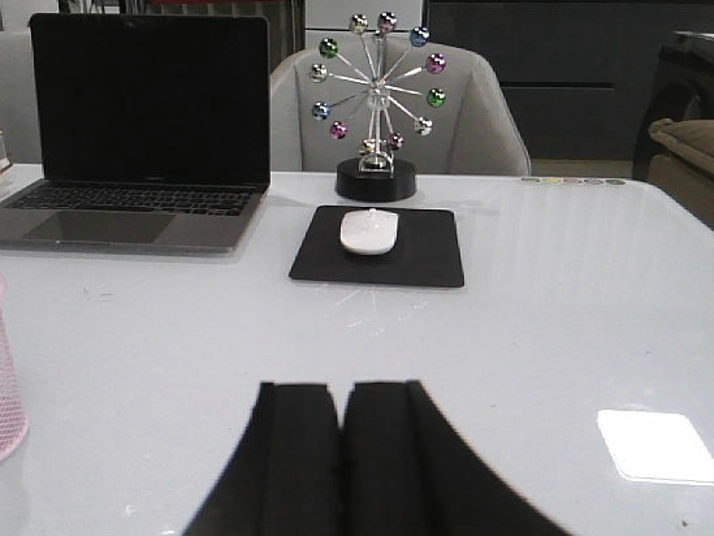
Input: What depth does the camera see the spot at (325, 154) at? Roughly is fine. Say it as you would aloud.
Output: forty-one inches
Input: which one is more distant the spot at (27, 85) or the spot at (381, 254)
Output: the spot at (27, 85)
Input: I want to know how far the spot at (112, 230) is from the spot at (381, 254). Roughly is fine. Say it as you would aloud.
Output: eleven inches
Input: Distance of the spot at (669, 466) from the lens? Roughly is fine. Say it as you would aloud.
Output: fifteen inches
Input: Is the spot at (613, 217) at a shallower depth than the spot at (53, 532)?
Output: no
Input: How far is the spot at (112, 230) from me, looking through this camera? Roughly is fine. Say it as you would aloud.
Output: twenty-six inches
